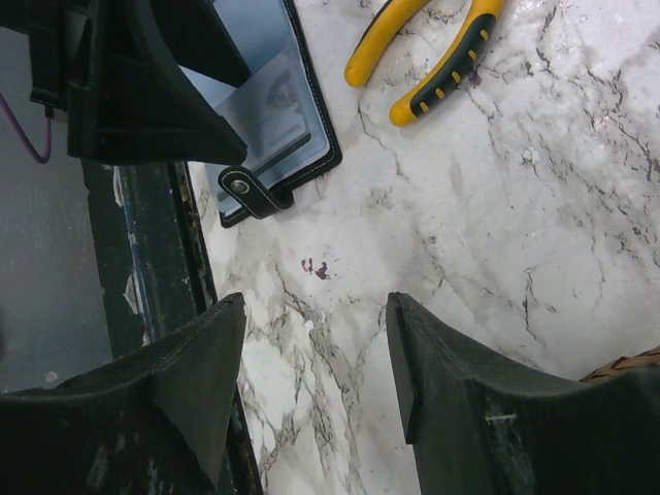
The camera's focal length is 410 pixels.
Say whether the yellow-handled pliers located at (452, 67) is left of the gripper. no
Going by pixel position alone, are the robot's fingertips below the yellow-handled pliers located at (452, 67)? Yes.
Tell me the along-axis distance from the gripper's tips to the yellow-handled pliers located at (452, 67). That'd be 9.5 centimetres.
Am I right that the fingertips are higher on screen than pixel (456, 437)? Yes.
